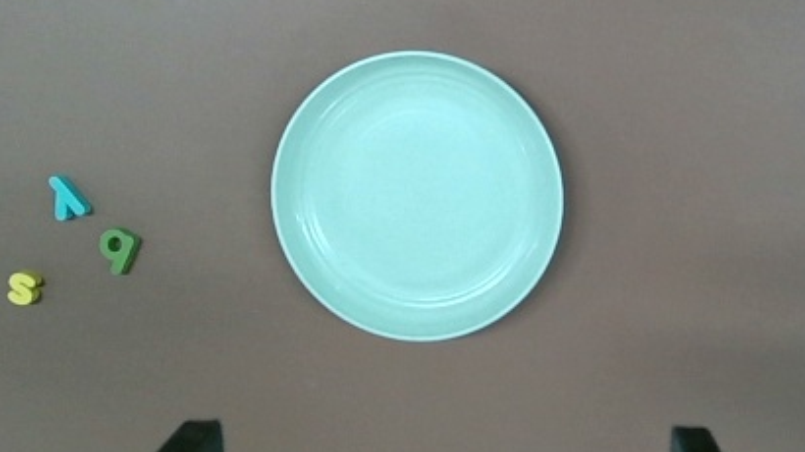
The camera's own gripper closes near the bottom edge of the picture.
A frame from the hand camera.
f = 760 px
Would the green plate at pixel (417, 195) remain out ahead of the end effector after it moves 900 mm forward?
no
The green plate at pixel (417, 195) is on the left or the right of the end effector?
left
